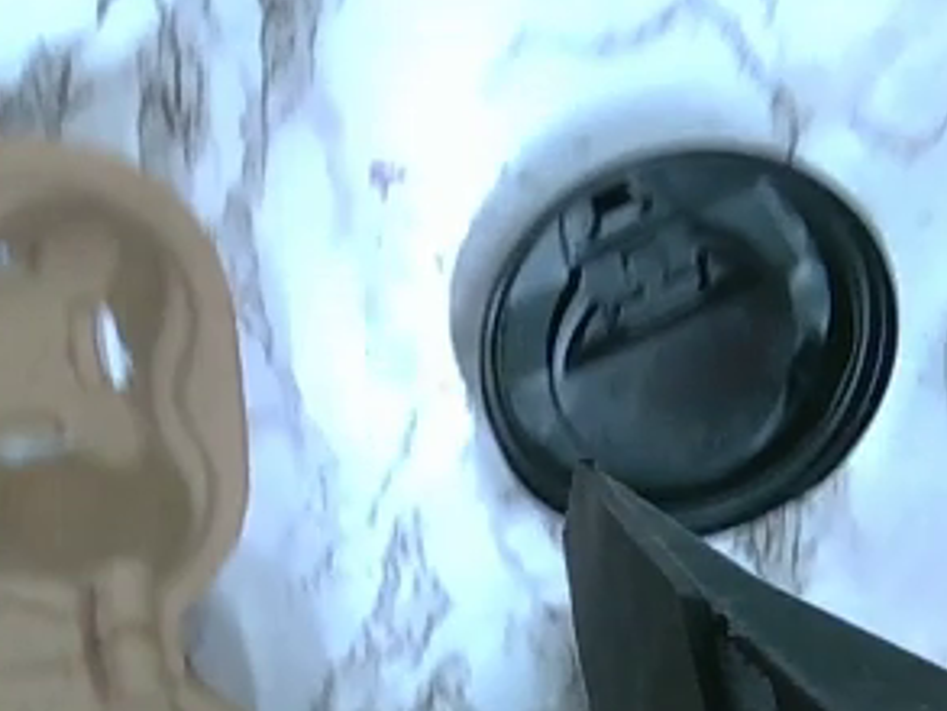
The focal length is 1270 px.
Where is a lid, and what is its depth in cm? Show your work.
Pixel: (690, 324)
Edge pixels: (489, 304), (891, 369)
Size in the image = sqrt((891 - 489)^2 + (369 - 304)^2) = 407 px
True size: about 9.2 cm
Distance from the camera = focal length * true size / size in the image = 1270 * 9.2 / 407 = 28.7 cm
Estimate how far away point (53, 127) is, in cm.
27.1
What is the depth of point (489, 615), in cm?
31.1
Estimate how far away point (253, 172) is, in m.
0.276
